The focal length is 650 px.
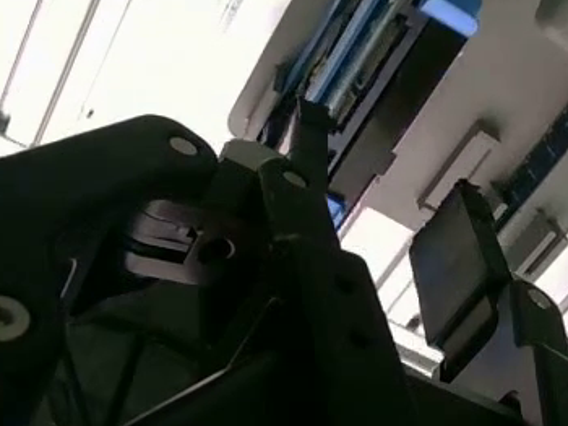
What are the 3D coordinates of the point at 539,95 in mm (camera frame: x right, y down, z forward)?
(139, -64, 339)

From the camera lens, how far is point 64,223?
0.083m

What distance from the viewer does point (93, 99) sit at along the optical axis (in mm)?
364

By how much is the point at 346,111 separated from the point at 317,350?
0.129m

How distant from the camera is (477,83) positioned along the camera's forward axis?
33.8 cm

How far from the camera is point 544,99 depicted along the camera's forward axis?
34.1 cm

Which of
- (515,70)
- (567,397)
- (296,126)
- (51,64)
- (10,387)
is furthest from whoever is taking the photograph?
(51,64)

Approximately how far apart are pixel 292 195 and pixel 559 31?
0.414ft

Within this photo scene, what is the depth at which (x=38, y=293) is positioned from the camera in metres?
0.071

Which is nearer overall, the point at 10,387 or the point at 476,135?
the point at 10,387

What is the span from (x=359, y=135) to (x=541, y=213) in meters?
0.216

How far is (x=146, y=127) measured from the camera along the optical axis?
0.355 ft

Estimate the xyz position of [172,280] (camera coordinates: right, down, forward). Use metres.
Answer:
(-0.018, 0.011, 0.105)

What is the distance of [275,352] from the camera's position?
0.279 ft

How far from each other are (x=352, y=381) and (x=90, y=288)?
4.4 cm

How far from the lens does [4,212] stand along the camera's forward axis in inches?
3.15

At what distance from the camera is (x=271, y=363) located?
3.25 inches

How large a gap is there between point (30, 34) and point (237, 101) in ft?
0.370

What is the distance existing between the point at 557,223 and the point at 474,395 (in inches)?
12.28

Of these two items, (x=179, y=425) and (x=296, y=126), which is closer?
(x=179, y=425)

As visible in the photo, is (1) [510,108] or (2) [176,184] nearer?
(2) [176,184]

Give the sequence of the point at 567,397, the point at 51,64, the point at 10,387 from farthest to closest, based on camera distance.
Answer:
the point at 51,64
the point at 567,397
the point at 10,387

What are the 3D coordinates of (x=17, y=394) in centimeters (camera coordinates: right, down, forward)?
(-2.5, 1.7, 6.3)
